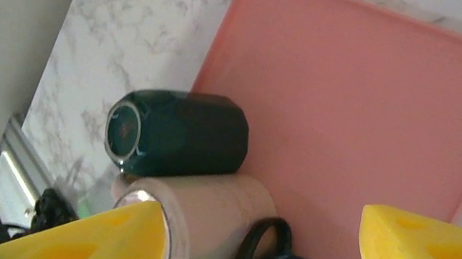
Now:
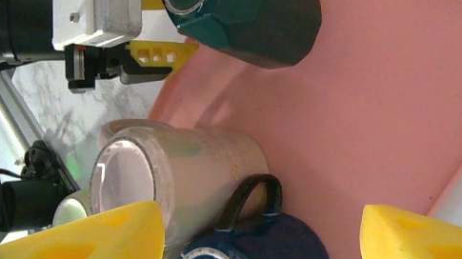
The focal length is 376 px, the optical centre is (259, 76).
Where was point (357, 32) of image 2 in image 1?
[354, 78]
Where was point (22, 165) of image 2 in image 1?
[32, 214]
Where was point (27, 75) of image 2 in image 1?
[36, 123]
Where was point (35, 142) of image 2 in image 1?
[45, 190]
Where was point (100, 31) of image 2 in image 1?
moved
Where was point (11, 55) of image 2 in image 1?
moved
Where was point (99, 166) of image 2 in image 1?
hidden
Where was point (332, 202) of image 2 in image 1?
[341, 243]
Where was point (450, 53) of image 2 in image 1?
[442, 96]
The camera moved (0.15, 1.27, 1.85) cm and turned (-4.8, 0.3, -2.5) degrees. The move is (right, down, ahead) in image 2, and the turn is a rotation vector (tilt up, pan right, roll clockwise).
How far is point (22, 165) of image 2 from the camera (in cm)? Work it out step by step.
Match in image 1: (32, 214)
Lens distortion: small
Corrected for the turn = (32, 214) rotated by (4.8, -0.3, 2.5) degrees = (30, 170)
Parallax in x = 30 − 22 = 8 px, too small to triangulate
Depth by eye ≈ 56.9 cm
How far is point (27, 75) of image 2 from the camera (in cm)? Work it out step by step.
Match in image 1: (36, 123)
Lens distortion: small
Corrected for the turn = (36, 123) rotated by (4.8, -0.3, 2.5) degrees = (33, 82)
Parallax in y = 82 − 75 = 7 px, too small to triangulate
Depth by eye ≈ 60.8 cm
